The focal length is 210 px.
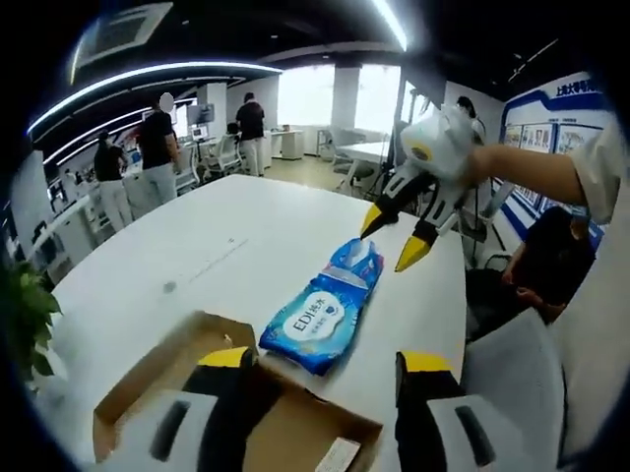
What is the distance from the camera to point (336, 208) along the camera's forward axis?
27.75 inches

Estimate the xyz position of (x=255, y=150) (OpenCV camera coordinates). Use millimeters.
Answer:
(-1112, -1679, 2878)

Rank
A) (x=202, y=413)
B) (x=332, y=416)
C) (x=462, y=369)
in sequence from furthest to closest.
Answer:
(x=462, y=369), (x=332, y=416), (x=202, y=413)

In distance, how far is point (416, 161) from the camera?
21.0 centimetres

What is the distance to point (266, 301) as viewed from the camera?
37.4cm

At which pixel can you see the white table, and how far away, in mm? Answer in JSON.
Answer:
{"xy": [226, 236], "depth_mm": 538}

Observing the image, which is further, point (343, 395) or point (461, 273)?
point (461, 273)

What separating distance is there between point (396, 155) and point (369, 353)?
798 mm

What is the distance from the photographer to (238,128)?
7.624 ft

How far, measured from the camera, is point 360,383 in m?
0.258

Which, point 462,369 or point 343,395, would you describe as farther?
point 462,369

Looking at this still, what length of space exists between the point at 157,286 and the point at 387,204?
1.656 ft

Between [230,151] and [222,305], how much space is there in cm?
292.0

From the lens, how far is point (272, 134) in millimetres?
3489

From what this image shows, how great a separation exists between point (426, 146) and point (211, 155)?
3186mm

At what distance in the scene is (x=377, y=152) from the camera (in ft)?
6.398

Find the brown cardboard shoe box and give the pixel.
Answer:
(162, 379)

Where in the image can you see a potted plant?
(25, 316)

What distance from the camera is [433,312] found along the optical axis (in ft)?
1.203

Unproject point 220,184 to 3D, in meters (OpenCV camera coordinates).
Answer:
(-0.520, -0.358, 0.900)
